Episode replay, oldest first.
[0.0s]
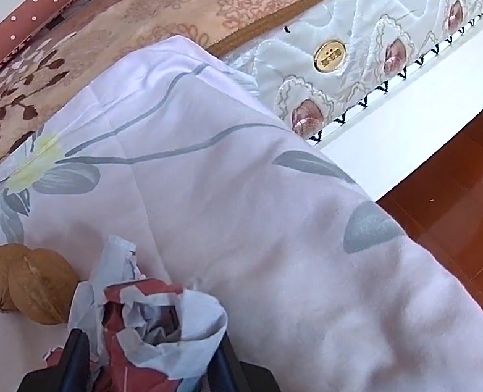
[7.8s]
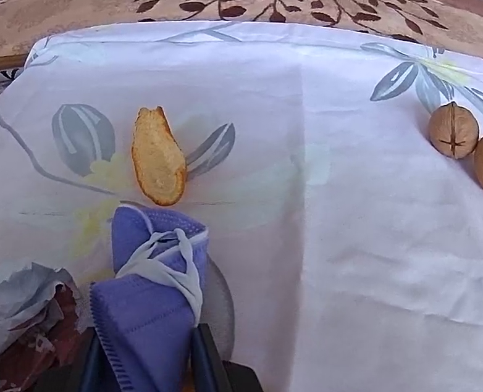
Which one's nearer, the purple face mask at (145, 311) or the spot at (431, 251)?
the purple face mask at (145, 311)
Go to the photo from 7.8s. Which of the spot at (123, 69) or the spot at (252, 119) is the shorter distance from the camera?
the spot at (252, 119)
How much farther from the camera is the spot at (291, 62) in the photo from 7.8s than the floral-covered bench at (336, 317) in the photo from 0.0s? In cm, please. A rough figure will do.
17 cm
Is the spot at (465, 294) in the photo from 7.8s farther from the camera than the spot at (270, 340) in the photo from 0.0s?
yes
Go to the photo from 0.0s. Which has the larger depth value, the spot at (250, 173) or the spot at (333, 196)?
the spot at (250, 173)
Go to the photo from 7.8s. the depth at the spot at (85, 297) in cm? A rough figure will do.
14 cm
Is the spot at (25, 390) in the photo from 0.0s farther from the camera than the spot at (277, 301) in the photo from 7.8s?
no
